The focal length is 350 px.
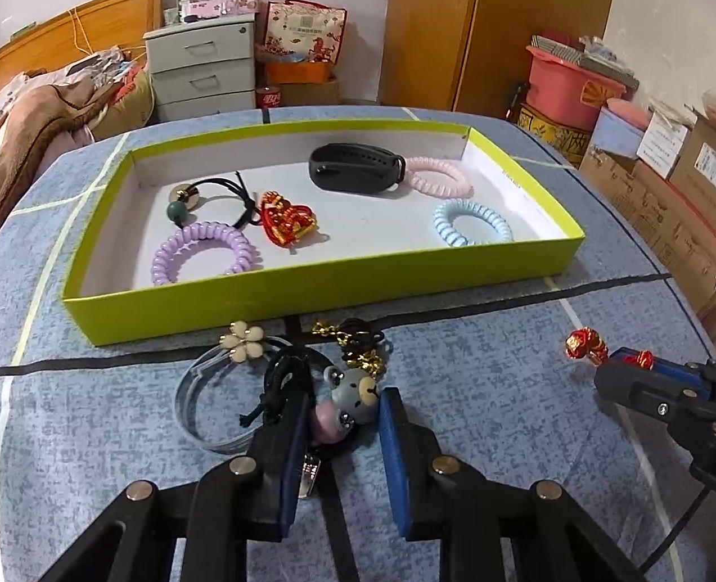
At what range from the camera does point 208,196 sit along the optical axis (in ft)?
0.686

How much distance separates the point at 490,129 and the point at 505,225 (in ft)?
0.723

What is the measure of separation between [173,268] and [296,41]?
4.940ft

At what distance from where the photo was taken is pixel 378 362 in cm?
13.9

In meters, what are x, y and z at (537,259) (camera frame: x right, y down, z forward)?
(0.101, -0.019, 0.175)

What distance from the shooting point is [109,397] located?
0.371 ft

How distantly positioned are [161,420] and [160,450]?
13mm

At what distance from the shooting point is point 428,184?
228mm

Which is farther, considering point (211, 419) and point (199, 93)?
point (199, 93)

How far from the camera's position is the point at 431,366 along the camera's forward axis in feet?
0.469

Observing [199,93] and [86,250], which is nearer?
[86,250]

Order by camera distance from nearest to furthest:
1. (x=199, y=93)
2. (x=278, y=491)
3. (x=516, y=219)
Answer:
(x=278, y=491), (x=516, y=219), (x=199, y=93)

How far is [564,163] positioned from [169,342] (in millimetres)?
417

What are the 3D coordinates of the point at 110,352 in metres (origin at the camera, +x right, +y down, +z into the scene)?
(-0.113, 0.027, 0.127)

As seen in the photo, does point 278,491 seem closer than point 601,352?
Yes

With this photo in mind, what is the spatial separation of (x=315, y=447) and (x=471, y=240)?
0.462 feet

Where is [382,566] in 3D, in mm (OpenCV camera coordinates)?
(9, 90, 87)

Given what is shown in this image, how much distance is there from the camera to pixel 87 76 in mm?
800

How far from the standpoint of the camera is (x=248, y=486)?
0.068m

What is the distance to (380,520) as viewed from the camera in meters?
0.098

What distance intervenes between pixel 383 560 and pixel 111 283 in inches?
7.06

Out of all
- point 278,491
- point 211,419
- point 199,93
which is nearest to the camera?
point 278,491

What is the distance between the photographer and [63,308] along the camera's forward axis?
0.138 metres
